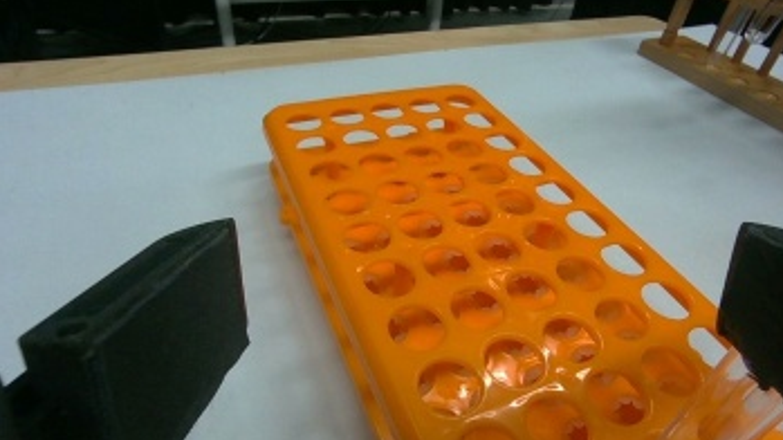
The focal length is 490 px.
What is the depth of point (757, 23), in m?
0.431
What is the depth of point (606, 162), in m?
0.340
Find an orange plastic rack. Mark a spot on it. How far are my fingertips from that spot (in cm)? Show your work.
Where the fingertips would meet: pixel (476, 253), depth ≈ 11.4 cm
Orange plastic rack: pixel (523, 326), depth ≈ 16.1 cm
Ahead = object depth - fingertip depth = 16.1 - 11.4 = 4.7 cm
Right of the fingertips ≈ 2.0 cm
Down from the fingertips ≈ 2.7 cm
Total distance = √(ahead² + right² + down²) = √(4.7² + 2.0² + 2.7²) = 5.8 cm
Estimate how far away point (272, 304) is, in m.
0.216
